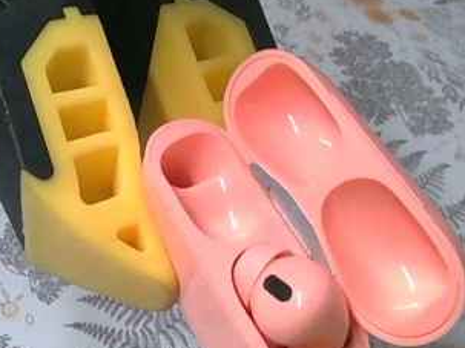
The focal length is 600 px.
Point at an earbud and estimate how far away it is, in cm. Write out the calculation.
Location: (295, 301)
Endpoints: (235, 284), (348, 318)
Span in pixels = √((348 - 235)² + (318 - 284)²) = 118 px
Actual span ≈ 1.9 cm
Distance from the camera = focal length · actual span / span in pixels = 600 · 1.9 / 118 = 9.7 cm
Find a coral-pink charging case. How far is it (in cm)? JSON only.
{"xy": [398, 262], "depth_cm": 10.2}
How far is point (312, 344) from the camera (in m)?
0.097
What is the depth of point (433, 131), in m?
0.511
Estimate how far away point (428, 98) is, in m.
0.543
